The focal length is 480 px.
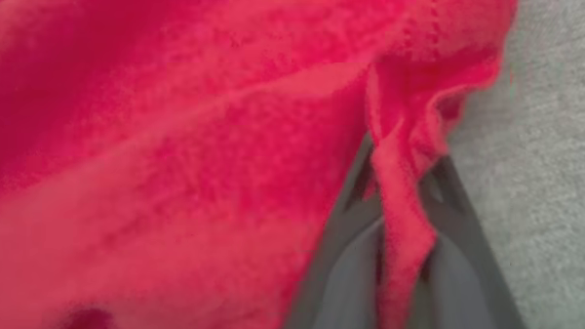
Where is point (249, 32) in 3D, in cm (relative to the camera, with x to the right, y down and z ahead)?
(-1.1, -3.4, 12.6)

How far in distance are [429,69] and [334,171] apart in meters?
0.028

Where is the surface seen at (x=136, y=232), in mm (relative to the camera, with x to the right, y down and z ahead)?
(-31, 13, 108)

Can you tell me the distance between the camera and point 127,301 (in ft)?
0.330

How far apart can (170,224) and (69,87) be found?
56 millimetres

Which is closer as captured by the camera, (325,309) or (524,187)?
(325,309)

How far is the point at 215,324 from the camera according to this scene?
0.320ft

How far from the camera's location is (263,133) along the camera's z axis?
104 millimetres

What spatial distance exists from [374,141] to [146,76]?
70mm

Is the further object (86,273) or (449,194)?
(86,273)

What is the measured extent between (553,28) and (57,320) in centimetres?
12.0

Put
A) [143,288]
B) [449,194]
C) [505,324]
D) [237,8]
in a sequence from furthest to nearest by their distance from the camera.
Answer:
[237,8], [143,288], [449,194], [505,324]

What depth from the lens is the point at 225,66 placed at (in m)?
0.124

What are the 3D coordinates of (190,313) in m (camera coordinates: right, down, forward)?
(-0.018, 0.027, 0.098)

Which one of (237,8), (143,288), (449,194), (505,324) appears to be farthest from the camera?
(237,8)

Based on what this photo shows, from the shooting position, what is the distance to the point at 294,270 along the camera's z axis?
0.307 ft

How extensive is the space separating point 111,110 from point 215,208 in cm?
4.7

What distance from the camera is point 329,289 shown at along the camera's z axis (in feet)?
0.235

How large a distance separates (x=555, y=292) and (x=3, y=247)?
11.6 cm

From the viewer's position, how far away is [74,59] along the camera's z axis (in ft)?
0.445

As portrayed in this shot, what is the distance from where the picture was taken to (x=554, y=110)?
94mm

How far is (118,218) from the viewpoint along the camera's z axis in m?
0.110

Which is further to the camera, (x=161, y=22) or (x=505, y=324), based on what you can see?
(x=161, y=22)
